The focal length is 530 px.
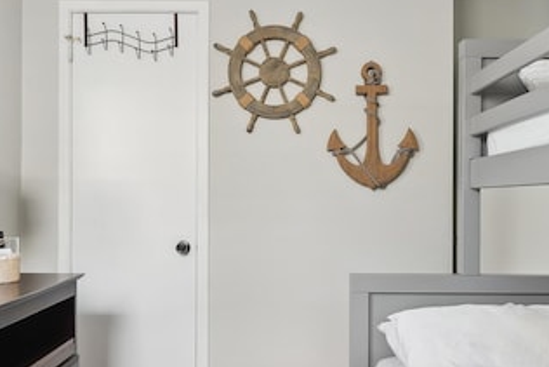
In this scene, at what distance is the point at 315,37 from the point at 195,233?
116 centimetres

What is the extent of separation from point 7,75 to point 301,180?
4.89 feet

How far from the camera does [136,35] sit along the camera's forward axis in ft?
9.07

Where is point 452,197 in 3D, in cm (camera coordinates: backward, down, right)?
(-273, 7, 91)

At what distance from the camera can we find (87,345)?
2.72 m

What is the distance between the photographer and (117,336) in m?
2.70

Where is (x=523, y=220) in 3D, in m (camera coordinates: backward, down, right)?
(-3.37, 0.23, 1.57)

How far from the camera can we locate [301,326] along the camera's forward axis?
2.65 m

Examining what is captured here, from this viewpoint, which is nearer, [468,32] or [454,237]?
[454,237]

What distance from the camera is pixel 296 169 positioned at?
2.68 m

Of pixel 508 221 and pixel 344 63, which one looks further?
pixel 508 221

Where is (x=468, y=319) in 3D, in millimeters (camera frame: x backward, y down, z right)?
(-1603, 413, 588)

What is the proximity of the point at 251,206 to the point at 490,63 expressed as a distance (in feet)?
4.14

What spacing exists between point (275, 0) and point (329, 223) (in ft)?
3.75

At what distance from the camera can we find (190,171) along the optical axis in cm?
273

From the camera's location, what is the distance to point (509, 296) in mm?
1948

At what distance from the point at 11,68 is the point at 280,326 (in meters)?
1.81

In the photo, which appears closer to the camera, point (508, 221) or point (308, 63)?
point (308, 63)

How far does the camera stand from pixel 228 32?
271 cm

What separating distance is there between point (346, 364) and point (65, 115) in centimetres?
189

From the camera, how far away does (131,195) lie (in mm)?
2731
